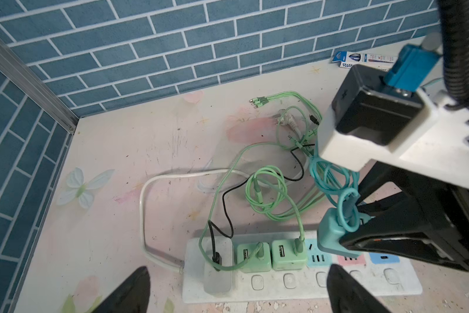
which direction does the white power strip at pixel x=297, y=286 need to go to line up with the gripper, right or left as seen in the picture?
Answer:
left
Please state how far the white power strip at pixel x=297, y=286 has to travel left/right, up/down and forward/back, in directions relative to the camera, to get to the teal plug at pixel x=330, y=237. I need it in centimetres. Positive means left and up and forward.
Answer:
[-1.0, +8.3, -6.6]
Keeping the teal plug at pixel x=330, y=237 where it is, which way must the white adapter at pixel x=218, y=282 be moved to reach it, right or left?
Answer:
right
